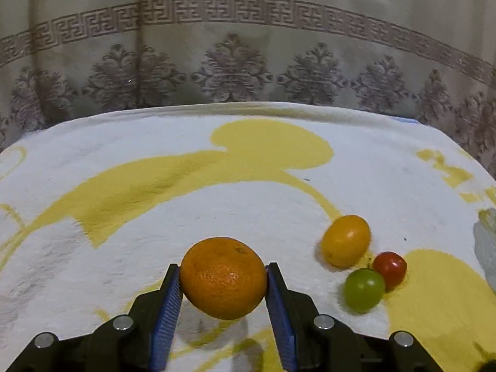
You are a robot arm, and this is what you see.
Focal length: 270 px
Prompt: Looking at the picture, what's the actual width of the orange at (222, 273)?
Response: Maybe 0.037 m.

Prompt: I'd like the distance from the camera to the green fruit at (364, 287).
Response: Roughly 0.150 m.

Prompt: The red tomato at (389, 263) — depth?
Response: 0.166 m, roughly.

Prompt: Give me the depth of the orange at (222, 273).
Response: That's 0.103 m.

